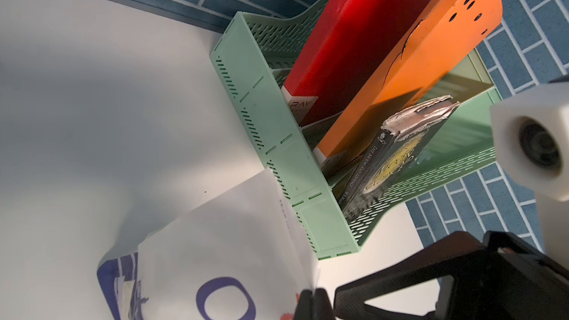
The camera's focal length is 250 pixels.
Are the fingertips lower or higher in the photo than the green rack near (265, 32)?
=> lower
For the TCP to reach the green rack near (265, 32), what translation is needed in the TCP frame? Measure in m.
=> left by 0.071, up by 0.068, forward by 0.347
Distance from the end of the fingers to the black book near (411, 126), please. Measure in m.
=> 0.204
